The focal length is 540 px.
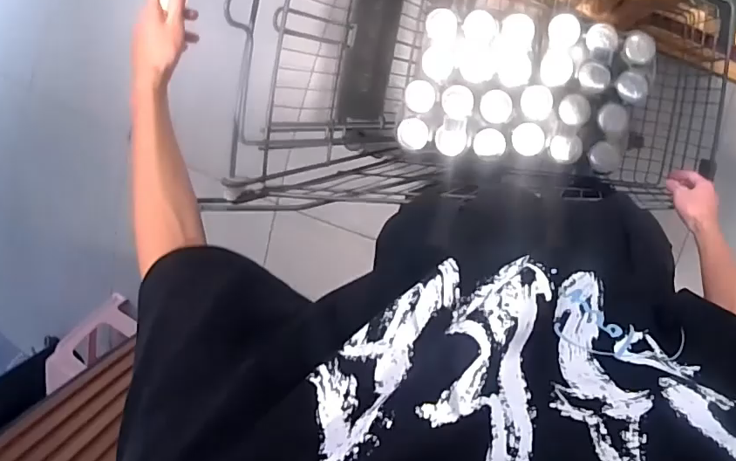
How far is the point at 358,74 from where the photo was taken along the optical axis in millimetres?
804

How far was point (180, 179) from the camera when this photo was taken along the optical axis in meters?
0.486

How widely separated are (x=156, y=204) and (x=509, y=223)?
363mm

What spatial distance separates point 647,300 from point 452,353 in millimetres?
268

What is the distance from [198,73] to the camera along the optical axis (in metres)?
1.723

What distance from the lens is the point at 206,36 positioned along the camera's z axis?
1.662 m

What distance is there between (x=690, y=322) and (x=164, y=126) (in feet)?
1.770

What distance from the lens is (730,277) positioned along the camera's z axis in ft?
1.589

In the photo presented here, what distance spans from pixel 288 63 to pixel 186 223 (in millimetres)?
956

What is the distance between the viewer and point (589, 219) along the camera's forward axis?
0.560 m

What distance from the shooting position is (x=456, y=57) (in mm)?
839

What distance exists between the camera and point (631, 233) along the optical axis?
560mm

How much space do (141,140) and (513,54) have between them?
596mm

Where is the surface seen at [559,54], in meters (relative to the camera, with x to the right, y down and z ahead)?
(0.304, -0.280, 0.784)

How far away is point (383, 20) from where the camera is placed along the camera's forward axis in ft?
2.636

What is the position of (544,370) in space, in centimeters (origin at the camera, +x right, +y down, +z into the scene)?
(11.0, 9.5, 33.1)

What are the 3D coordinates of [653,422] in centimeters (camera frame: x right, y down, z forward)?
(15.6, 12.1, 26.9)
